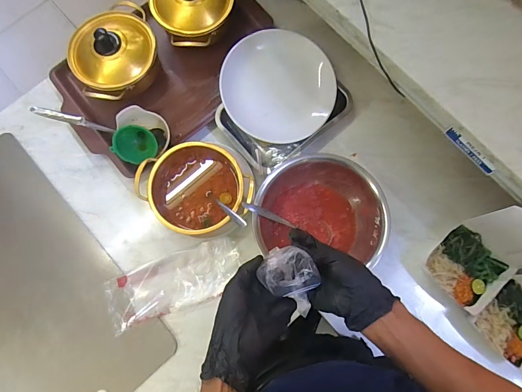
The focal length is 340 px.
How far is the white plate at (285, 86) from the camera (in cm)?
70.0
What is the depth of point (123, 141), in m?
0.62
